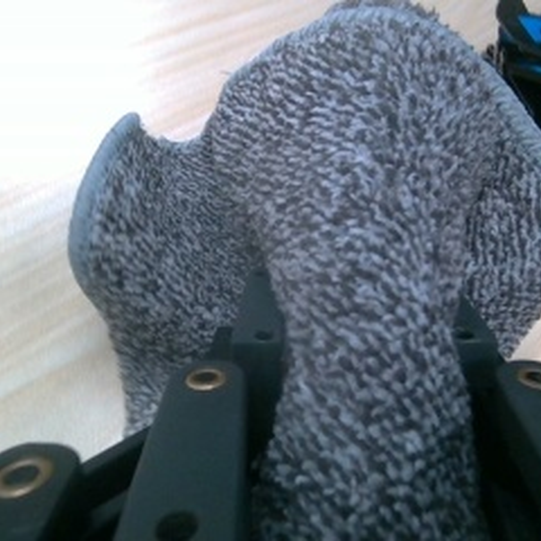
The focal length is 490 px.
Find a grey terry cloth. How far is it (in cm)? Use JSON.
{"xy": [348, 226], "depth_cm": 7.8}
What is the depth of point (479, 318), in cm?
8.4
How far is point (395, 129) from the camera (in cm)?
8.5
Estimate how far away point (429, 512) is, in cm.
6.5
